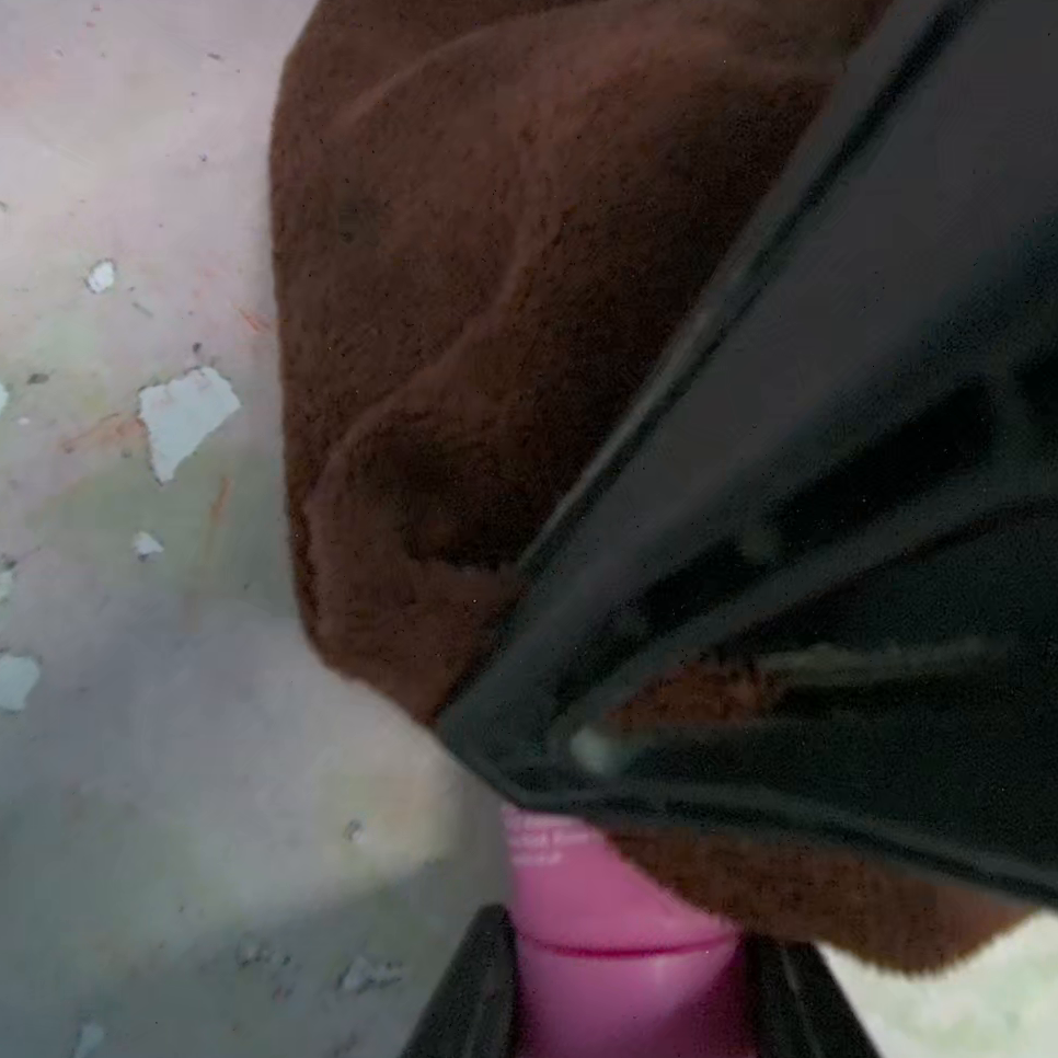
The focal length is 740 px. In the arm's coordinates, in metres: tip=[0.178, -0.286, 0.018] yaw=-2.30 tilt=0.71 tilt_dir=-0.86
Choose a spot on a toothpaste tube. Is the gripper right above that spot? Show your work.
Toothpaste tube: pixel (624, 1000)
Where the gripper would land: (635, 910)
Offset right in the image ≈ -0.002 m
Offset up in the image ≈ -0.005 m
Image right, in the arm's axes = (cos(yaw), sin(yaw)) = (cos(-2.30), sin(-2.30)) = (-0.666, -0.746)
Image up, in the arm's axes = (-sin(yaw), cos(yaw)) = (0.746, -0.666)
Move = offset right * image right + offset up * image up = -0.002 * (-0.666, -0.746) + (-0.005) * (0.746, -0.666) = (-0.002, 0.005) m
New position = tip + move = (0.178, -0.286) + (-0.002, 0.005) = (0.176, -0.281) m
Length of the move = sqrt((-0.002)^2 + 0.005^2) = 0.005 m
Lined up (within 0.02 m)? 0.005 < 0.02, so yes
